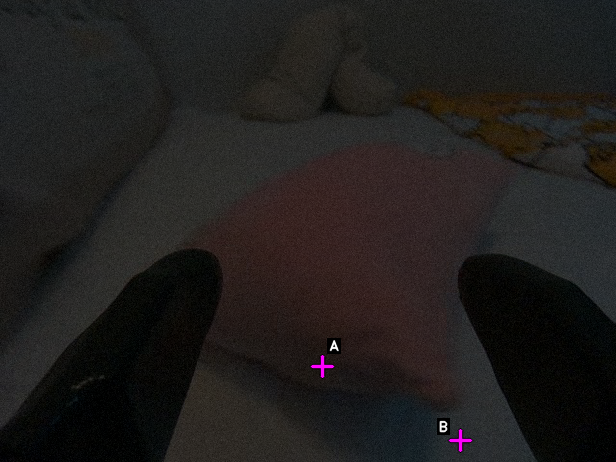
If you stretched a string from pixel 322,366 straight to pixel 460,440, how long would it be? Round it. 13 centimeters
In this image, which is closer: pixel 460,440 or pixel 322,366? Pixel 322,366
